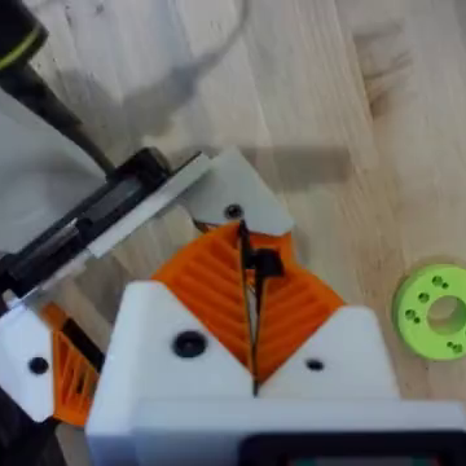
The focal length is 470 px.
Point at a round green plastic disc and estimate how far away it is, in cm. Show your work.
Pixel: (444, 335)
Opposite edges: (443, 264), (443, 359)
Apparent span = 359 − 264 = 95 px
Actual span ≈ 8.7 cm
Distance from the camera = focal length × actual span ÷ apparent span = 470 × 8.7 ÷ 95 = 43.0 cm
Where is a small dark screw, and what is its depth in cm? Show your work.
Pixel: (189, 342)
Opposite edges: (172, 344), (206, 344)
Apparent span = 206 − 172 = 34 px
Actual span ≈ 1.0 cm
Distance from the camera = focal length × actual span ÷ apparent span = 470 × 1.0 ÷ 34 = 13.8 cm
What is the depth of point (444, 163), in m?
0.42
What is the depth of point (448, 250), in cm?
43.6
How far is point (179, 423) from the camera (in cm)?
10.9
